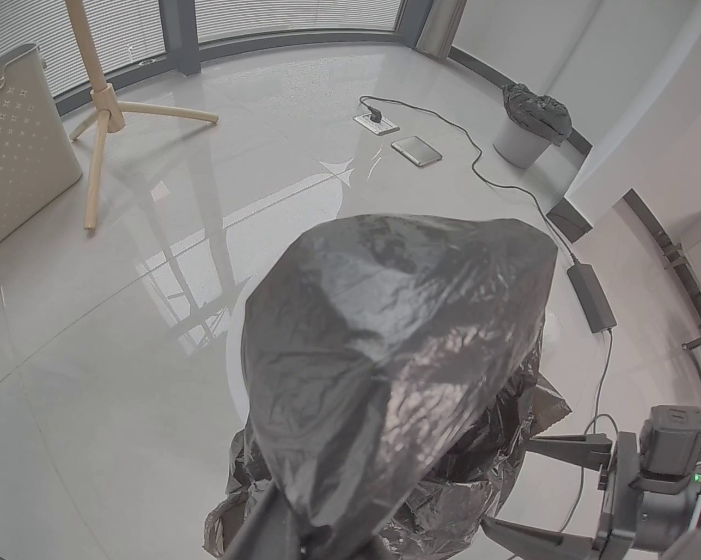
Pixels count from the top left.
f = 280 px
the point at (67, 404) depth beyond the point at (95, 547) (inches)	3.9
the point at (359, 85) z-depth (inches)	40.8
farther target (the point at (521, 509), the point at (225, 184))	point at (225, 184)
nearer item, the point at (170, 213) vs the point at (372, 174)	point at (170, 213)
